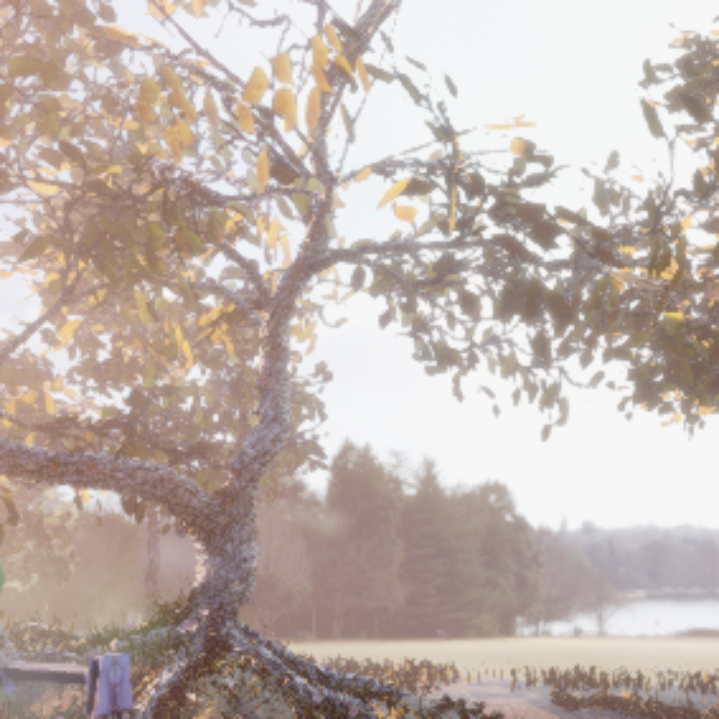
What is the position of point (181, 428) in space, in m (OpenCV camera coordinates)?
(-10.01, 3.99, 44.47)

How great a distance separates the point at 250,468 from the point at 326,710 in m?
7.36

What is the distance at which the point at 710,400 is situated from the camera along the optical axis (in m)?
35.1

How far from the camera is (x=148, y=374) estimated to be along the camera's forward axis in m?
26.2

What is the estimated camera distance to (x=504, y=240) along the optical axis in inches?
870

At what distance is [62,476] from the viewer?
69.7 feet

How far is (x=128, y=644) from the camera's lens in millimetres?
20246

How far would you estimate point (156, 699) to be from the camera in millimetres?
17641

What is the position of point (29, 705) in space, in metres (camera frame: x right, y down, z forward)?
(-8.14, 8.45, 17.91)

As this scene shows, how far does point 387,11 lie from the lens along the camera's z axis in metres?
27.3

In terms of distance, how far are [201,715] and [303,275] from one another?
13.2 m

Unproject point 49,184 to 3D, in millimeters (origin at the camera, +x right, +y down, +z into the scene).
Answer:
(-8280, -4420, 22036)

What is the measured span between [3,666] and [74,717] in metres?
13.8

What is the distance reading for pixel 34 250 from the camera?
2050 centimetres

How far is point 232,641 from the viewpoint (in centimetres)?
2121
